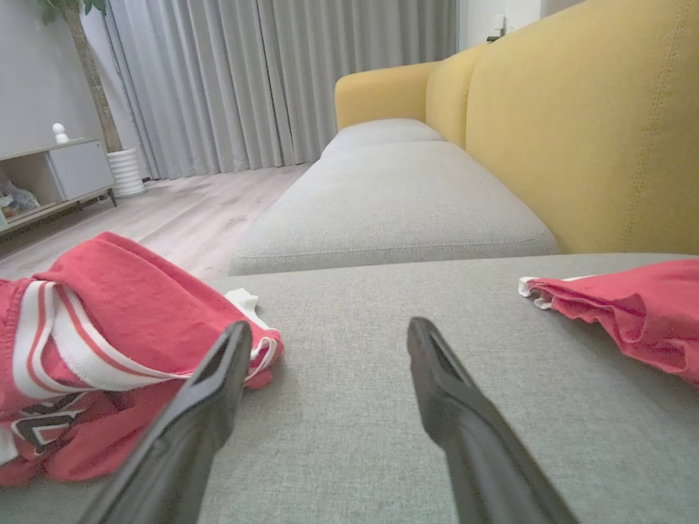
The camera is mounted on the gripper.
depth to the surface at 409,290 (mm): 374
depth to the surface at 661,60 (mm): 494
depth to the surface at 374,251 (mm): 616
depth to the surface at 351,125 (mm): 2847
depth to the surface at 314,248 (mm): 636
depth to the surface at 283,83 (mm): 3504
distance the surface at 374,251 to the surface at 409,290 (mm): 246
camera-to-surface at 188,322 distance (mm): 233
